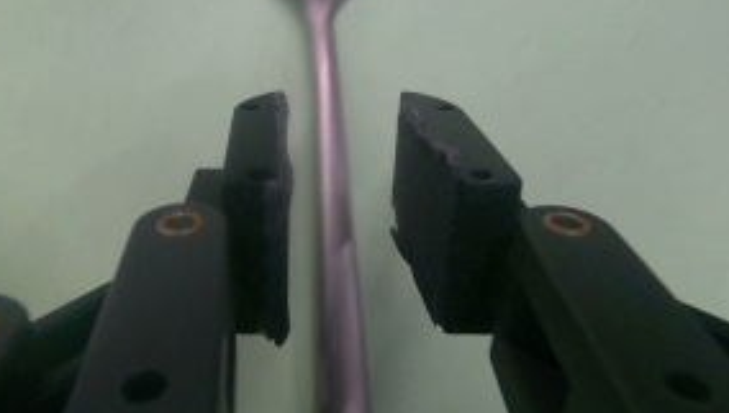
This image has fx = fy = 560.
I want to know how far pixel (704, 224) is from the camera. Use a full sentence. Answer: Relative to the camera, pixel (704, 224) sits at a depth of 15.2 cm.
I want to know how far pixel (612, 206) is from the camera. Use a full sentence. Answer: Relative to the camera, pixel (612, 206) sits at a depth of 14.6 cm.
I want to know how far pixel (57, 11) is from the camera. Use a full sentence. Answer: Relative to the camera, pixel (57, 11) sits at a depth of 11.7 cm.
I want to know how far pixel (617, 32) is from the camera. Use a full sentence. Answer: Relative to the camera, pixel (617, 32) sits at a depth of 15.4 cm.
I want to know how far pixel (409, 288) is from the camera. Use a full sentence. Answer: Relative to the camera, pixel (409, 288) sits at a depth of 12.9 cm.
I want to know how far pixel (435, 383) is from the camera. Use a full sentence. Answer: Relative to the camera, pixel (435, 383) sits at a depth of 12.8 cm.
